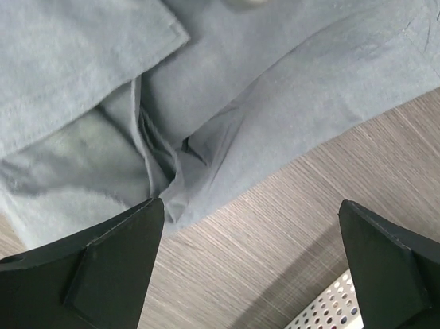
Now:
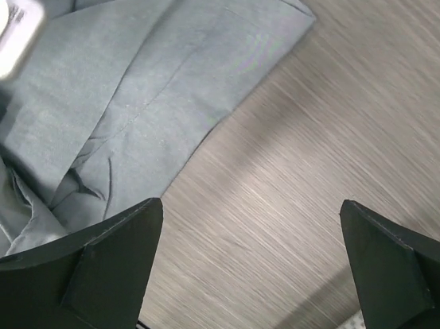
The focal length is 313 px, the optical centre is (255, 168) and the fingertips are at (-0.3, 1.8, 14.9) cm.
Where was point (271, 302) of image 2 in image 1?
[225, 302]
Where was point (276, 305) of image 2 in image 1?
[230, 305]
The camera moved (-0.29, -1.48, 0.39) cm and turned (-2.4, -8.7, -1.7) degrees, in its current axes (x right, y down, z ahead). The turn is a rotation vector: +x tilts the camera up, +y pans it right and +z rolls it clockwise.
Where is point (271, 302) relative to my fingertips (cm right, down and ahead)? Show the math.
Match in image 1: (225, 302)
Lens distortion: small
With the camera's turn undone = (225, 302) rotated by (2.4, 8.7, 1.7) degrees = (269, 286)
Shift in y = 286 - 302 = -16 px
Pixels from centre = 286 - 168 = 118 px
Depth = (focal length * move down - pixels from centre * move ahead) / shift = (313 * (-1.48) - 118 * 0.39) / (-16) = (-463.24 - 46.02) / (-16) = -509.26 / (-16) = 31.8 cm
Right of the camera: about 1.6 cm
Down from the camera: about 13.8 cm
From the fingertips = (right, down, depth) - fingertips = (1.6, 13.8, 31.8) - (-0.3, 1.8, 14.9) = (1.9, 12.0, 16.9) cm
If I closed now, would that point be between the fingertips? no
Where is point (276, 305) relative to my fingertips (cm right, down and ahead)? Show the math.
Match in image 1: (230, 305)
Lens distortion: small
With the camera's turn undone = (230, 305) rotated by (2.4, 8.7, 1.7) degrees = (274, 289)
Shift in y = 289 - 305 = -16 px
Pixels from centre = 289 - 168 = 121 px
Depth = (focal length * move down - pixels from centre * move ahead) / shift = (313 * (-1.48) - 121 * 0.39) / (-16) = (-463.24 - 47.19) / (-16) = -510.43 / (-16) = 31.9 cm
Right of the camera = (x - centre x) * depth / focal length = (276 - 255) * 31.9 / 313 = 2.1 cm
Down from the camera = (y - centre y) * depth / focal length = (305 - 168) * 31.9 / 313 = 14.0 cm
From the fingertips = (right, down, depth) - fingertips = (2.1, 14.0, 31.9) - (-0.3, 1.8, 14.9) = (2.4, 12.2, 17.0) cm
If I closed now, would that point be between the fingertips? no
